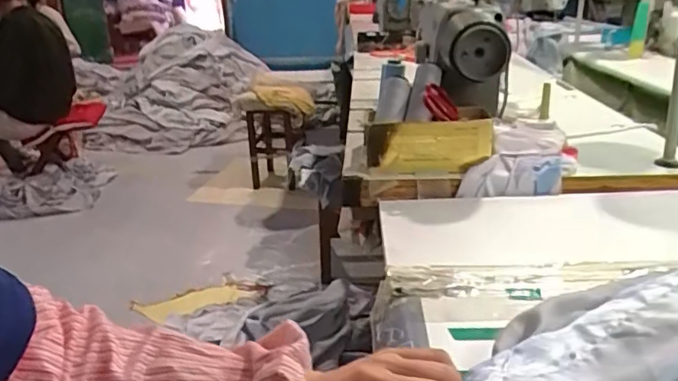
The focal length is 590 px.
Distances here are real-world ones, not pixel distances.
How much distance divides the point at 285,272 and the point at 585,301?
1882mm

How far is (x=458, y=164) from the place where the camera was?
878 mm

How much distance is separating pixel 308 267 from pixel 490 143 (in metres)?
1.556

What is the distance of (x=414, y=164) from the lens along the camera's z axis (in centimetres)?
88.8

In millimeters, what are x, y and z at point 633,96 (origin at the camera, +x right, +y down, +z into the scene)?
(794, -253, 1600)

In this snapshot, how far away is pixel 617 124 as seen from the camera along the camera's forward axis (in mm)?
1060

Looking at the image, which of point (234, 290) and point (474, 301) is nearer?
point (474, 301)

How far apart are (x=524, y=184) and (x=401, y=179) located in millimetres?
173

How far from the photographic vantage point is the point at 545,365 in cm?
43.4

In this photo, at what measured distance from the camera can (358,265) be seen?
2.362 meters

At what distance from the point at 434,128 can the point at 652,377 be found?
49.5 centimetres

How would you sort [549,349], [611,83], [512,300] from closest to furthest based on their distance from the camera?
[549,349], [512,300], [611,83]

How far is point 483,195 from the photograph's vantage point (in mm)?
842

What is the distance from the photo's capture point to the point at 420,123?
2.808 ft

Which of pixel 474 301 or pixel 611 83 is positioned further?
pixel 611 83

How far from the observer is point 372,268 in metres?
2.283

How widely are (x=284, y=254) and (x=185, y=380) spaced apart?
6.938 feet

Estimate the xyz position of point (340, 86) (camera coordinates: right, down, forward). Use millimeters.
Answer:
(6, -500, 2859)

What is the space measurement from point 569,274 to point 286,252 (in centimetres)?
194.3

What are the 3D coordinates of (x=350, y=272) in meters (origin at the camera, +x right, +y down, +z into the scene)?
(0.047, 0.328, 2.363)

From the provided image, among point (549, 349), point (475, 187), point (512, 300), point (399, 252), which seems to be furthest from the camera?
point (475, 187)

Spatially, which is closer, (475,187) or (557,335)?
(557,335)

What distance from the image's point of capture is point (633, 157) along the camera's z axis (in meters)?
0.954
